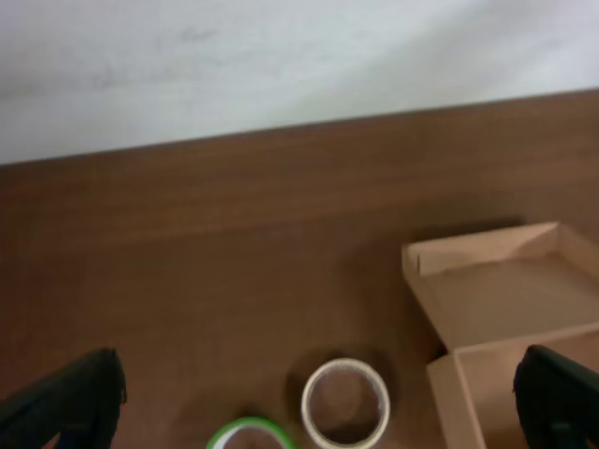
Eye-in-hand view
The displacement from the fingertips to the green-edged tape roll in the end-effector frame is 78 mm to the left, 271 mm down and 195 mm forward.
